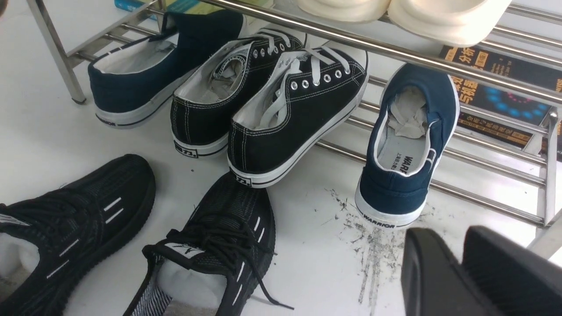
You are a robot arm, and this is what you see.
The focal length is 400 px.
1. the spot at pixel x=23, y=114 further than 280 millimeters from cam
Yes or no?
Yes
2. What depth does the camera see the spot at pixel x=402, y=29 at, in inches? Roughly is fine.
15 inches
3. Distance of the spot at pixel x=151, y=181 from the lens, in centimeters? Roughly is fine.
47 centimeters
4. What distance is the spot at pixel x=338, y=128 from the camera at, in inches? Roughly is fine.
24 inches
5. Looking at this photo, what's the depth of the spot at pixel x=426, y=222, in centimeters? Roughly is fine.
51 centimeters
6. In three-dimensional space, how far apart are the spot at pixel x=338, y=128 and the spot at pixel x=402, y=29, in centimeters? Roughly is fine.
25 centimeters
